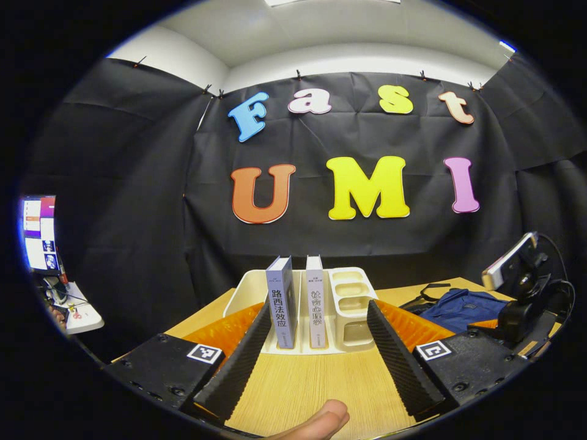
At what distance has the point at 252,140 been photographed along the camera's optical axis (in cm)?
86.8

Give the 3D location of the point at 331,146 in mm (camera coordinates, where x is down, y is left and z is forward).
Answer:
(-364, -156, 779)

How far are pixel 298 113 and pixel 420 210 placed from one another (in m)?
0.771

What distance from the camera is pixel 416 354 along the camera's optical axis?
0.054m

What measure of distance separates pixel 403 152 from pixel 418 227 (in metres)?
0.380

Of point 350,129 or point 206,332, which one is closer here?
point 206,332

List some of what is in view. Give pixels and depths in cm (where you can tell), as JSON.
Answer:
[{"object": "bag", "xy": [458, 305]}, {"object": "lit monitor", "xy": [40, 232]}, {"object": "white bookshelf", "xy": [251, 290], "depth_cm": 52.2}]

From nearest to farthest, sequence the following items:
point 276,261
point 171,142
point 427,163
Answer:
point 276,261 < point 427,163 < point 171,142

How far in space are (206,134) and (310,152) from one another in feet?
2.055

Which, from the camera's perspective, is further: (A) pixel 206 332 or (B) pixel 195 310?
(B) pixel 195 310

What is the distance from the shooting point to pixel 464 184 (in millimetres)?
596

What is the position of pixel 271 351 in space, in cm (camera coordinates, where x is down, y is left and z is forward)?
(35.1, 6.5, 35.9)

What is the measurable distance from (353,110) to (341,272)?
818mm

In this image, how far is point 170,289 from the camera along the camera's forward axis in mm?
752

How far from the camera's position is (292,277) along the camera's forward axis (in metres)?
0.487

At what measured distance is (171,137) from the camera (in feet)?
2.636

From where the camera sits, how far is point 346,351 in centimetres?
33.6

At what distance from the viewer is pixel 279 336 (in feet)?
1.164
